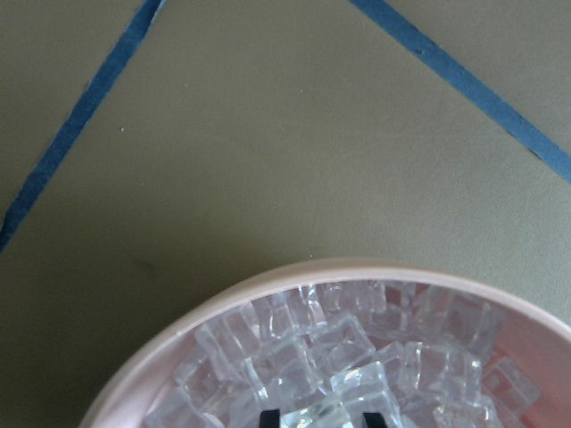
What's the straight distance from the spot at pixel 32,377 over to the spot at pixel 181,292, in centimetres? 10.0
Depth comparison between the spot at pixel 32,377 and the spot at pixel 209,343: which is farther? spot at pixel 32,377
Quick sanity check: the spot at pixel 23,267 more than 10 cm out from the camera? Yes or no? yes
